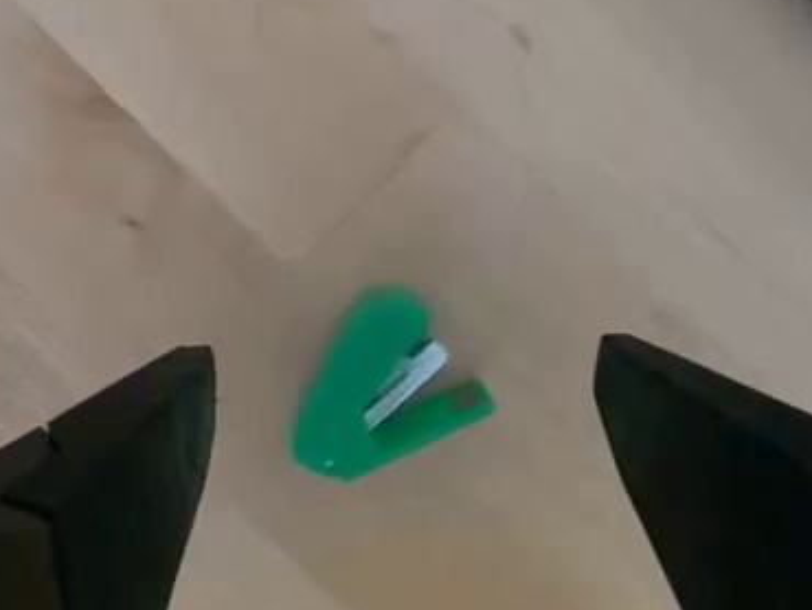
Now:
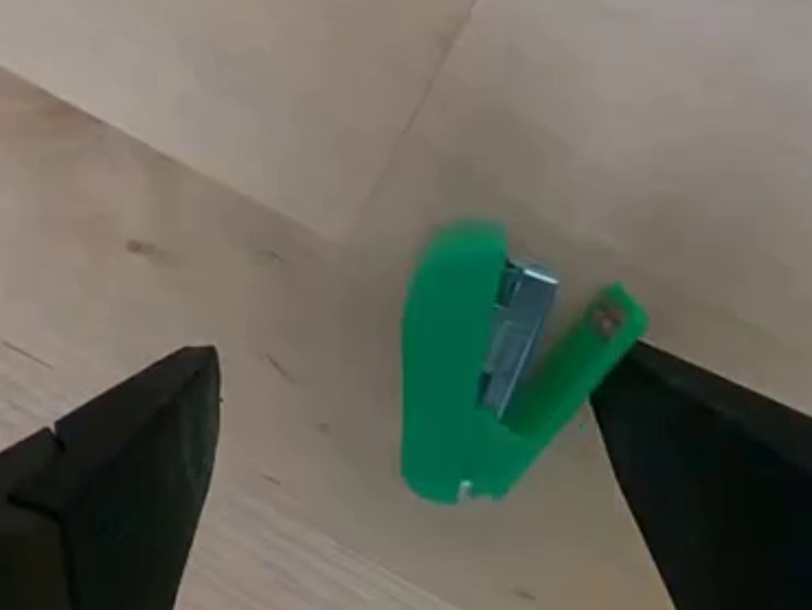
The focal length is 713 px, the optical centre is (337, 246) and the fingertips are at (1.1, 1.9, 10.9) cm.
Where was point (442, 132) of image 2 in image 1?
[388, 214]
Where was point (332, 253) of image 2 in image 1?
[280, 271]
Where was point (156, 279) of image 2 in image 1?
[135, 251]
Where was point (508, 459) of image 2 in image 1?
[365, 459]
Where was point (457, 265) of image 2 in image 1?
[388, 321]
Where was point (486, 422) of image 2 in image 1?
[361, 429]
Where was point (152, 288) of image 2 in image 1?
[129, 257]
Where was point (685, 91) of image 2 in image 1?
[556, 235]
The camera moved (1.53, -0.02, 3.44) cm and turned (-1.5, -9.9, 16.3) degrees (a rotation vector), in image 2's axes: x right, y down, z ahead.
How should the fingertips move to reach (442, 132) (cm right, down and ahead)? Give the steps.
In image 1: (388, 214)
Lens distortion: small
With the camera's turn undone = (388, 214) rotated by (1.5, 9.9, -16.3) degrees = (499, 163)
Shift in x = 499 − 442 = 57 px
Pixels from centre = 499 − 337 = 162 px
Depth = (focal length × move right − pixels from centre × move ahead) ÷ shift = (713 × 1.53 − 162 × 3.44) ÷ 57 = (1090.89 − 557.28) ÷ 57 = 533.61 ÷ 57 = 9.4 cm
Right of the camera = (x − centre x) × depth ÷ focal length = (442 − 337) × 9.4 ÷ 713 = 1.4 cm
Down from the camera = (y − centre y) × depth ÷ focal length = (132 − 246) × 9.4 ÷ 713 = -1.5 cm
Offset = (right, down, depth) − fingertips = (1.4, -1.5, 9.4) − (1.1, 1.9, 10.9) = (0.3, -3.4, -1.5) cm
Is that point where the fingertips would close? no
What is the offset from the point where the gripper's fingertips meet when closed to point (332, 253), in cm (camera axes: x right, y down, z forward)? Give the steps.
In image 1: (280, 271)
Lens distortion: small
With the camera's turn undone = (280, 271) rotated by (1.5, 9.9, -16.3) degrees = (409, 250)
Shift in x = 409 − 332 = 77 px
Pixels from centre = 409 − 337 = 72 px
Depth = (focal length × move right − pixels from centre × move ahead) ÷ shift = (713 × 1.53 − 72 × 3.44) ÷ 77 = (1090.89 − 247.68) ÷ 77 = 843.21 ÷ 77 = 11.0 cm
Right of the camera = (x − centre x) × depth ÷ focal length = (332 − 337) × 11.0 ÷ 713 = -0.1 cm
Down from the camera = (y − centre y) × depth ÷ focal length = (253 − 246) × 11.0 ÷ 713 = 0.1 cm
Offset = (right, down, depth) − fingertips = (-0.1, 0.1, 11.0) − (1.1, 1.9, 10.9) = (-1.2, -1.8, 0.1) cm
Is that point where the fingertips would close? maybe
